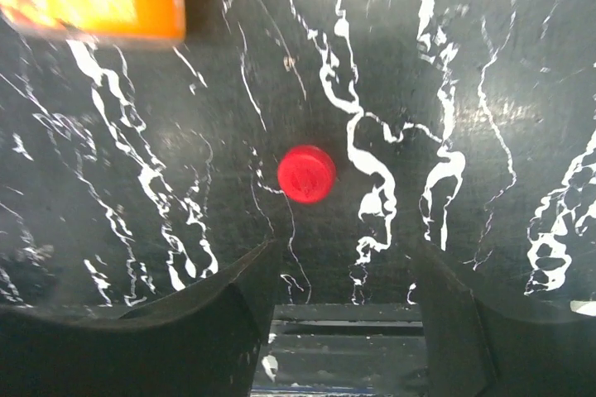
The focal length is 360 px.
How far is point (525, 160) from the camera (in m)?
0.20
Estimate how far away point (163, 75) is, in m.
0.19
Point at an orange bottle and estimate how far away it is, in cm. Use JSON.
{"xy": [112, 21], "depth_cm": 12.8}
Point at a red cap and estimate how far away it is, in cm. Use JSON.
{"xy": [305, 169], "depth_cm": 19.7}
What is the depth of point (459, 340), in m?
0.09
